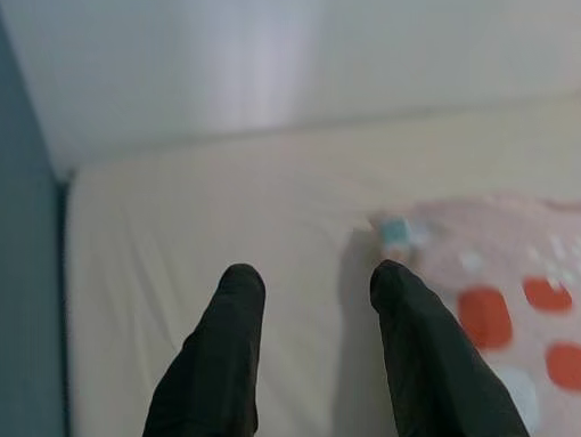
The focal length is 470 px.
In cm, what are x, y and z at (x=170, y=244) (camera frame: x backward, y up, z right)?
(-62.8, -3.5, -16.1)

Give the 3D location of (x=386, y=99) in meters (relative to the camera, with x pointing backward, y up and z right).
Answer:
(-0.911, 0.229, 0.186)

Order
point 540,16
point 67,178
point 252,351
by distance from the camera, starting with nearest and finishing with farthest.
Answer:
point 252,351, point 67,178, point 540,16

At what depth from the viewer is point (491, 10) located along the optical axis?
2.822ft

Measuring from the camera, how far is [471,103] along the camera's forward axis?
957 mm

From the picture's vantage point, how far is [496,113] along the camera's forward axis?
93.1 cm

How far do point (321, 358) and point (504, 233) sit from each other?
9.22 inches

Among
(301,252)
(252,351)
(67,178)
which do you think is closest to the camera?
(252,351)

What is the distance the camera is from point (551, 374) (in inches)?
14.25

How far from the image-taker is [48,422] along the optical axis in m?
0.45

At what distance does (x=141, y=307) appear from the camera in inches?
21.78

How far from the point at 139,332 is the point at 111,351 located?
0.04 m

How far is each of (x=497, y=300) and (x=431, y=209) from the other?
0.542ft

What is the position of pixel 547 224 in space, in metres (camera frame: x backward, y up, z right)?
(-0.503, -0.006, 0.273)

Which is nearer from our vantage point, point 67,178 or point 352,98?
point 67,178

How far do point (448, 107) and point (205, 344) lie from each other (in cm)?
95.7

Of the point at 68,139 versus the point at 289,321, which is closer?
the point at 289,321

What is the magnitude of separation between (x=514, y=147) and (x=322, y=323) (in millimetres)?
539

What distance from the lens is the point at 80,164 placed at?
76.7 cm

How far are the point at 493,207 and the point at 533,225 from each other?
0.155 ft

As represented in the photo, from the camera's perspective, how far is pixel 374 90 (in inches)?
35.50

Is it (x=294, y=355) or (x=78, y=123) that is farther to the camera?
(x=78, y=123)

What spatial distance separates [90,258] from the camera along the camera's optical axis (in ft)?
1.98
